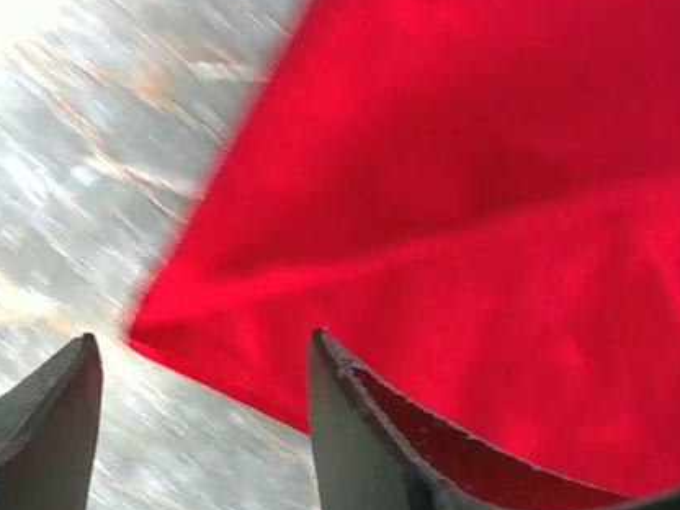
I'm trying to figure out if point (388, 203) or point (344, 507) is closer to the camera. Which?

Point (344, 507)

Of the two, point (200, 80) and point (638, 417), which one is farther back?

Point (638, 417)

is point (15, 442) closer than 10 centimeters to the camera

Yes

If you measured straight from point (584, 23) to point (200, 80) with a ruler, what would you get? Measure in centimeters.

10.1 centimeters

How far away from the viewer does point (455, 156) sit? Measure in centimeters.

20.4 centimeters

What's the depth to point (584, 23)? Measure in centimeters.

19.6 centimeters

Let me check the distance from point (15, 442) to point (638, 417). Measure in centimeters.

20.3 centimeters

